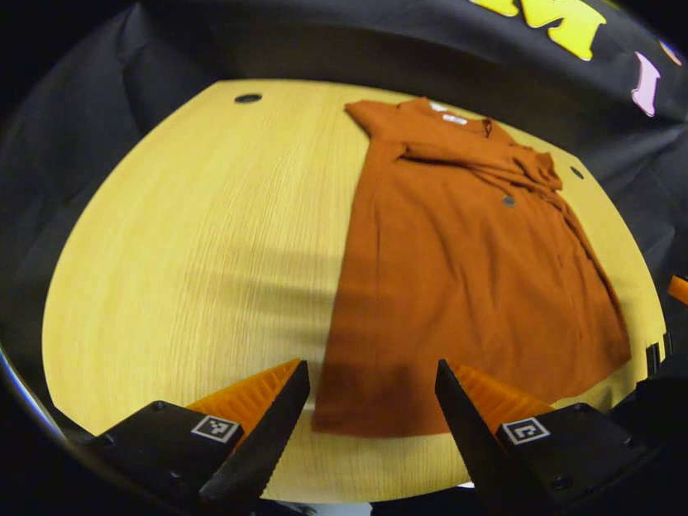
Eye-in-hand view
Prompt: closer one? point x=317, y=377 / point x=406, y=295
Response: Point x=317, y=377.

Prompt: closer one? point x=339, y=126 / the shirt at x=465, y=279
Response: The shirt at x=465, y=279.

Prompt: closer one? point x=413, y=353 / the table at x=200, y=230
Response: Point x=413, y=353.

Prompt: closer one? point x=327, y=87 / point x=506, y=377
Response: Point x=506, y=377.

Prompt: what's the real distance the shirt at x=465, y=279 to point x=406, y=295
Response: 0.061 meters.

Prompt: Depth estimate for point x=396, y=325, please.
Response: 0.196 meters.

